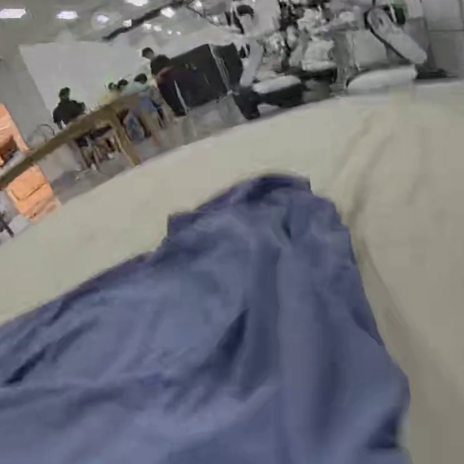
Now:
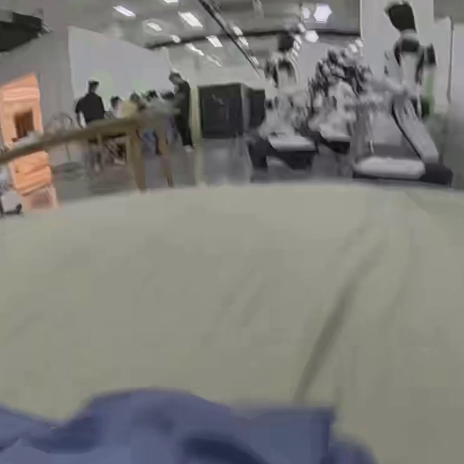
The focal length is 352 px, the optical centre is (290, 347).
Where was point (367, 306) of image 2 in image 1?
[385, 198]
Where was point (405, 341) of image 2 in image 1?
[433, 220]
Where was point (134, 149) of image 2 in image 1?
[122, 137]
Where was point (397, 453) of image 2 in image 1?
[450, 331]
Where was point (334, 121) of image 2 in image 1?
[313, 53]
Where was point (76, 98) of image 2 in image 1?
[51, 109]
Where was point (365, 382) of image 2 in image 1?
[399, 268]
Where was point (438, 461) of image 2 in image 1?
out of view
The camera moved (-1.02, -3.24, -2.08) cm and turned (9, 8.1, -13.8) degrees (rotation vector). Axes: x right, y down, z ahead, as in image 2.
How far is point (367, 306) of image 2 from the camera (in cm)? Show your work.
In image 1: (385, 198)
Lens distortion: too large to triangulate
Estimated depth ≈ 39.5 cm
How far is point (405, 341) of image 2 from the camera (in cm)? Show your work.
In image 1: (433, 220)
Lens distortion: too large to triangulate
Estimated depth ≈ 34.4 cm
